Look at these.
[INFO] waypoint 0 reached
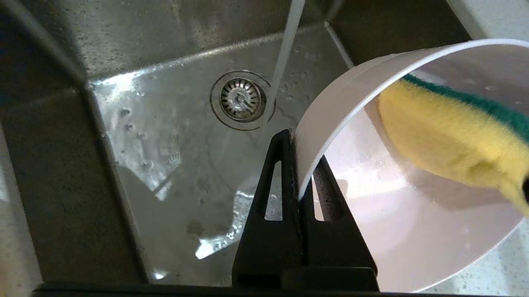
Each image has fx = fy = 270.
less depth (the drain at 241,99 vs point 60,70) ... point 60,70
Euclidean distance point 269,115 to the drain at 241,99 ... 59 millimetres
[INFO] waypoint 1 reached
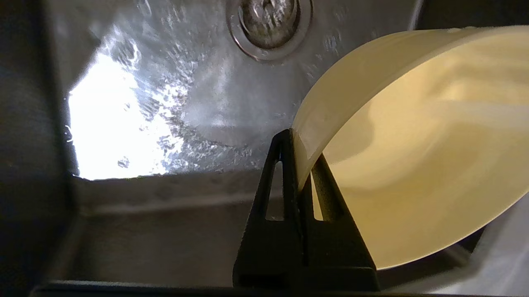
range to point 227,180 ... 411 millimetres
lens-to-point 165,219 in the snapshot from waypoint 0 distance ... 412 millimetres
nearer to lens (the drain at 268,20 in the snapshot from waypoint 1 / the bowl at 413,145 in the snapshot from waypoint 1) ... the bowl
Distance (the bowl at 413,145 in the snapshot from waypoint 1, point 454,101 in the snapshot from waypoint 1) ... 33 millimetres
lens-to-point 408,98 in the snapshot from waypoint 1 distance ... 153 millimetres
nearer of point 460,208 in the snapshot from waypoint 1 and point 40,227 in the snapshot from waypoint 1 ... point 460,208 in the snapshot from waypoint 1
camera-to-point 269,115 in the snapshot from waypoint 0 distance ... 490 millimetres
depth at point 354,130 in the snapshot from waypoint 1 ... 162 millimetres
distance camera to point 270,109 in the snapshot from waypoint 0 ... 493 millimetres
